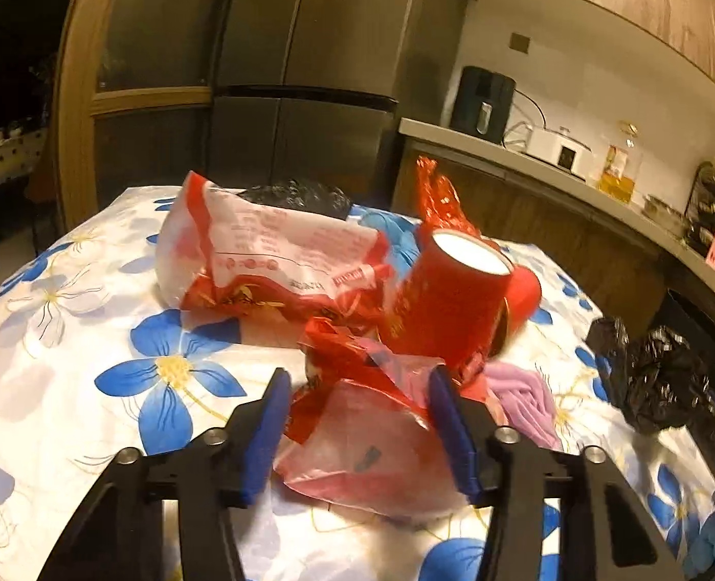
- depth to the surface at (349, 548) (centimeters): 9.7
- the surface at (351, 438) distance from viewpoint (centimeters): 10.2
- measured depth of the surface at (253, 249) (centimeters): 15.2
